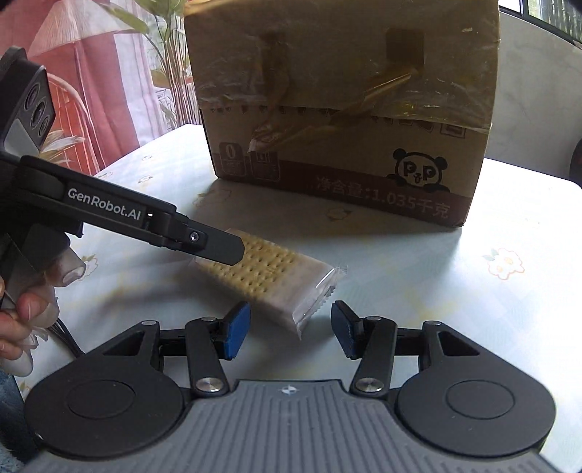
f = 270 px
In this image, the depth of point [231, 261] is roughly 16 cm.
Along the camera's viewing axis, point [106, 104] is 45 cm out.
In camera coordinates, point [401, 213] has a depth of 24 cm.
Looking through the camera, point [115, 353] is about 7 cm away.
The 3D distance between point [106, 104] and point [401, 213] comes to 63 cm.
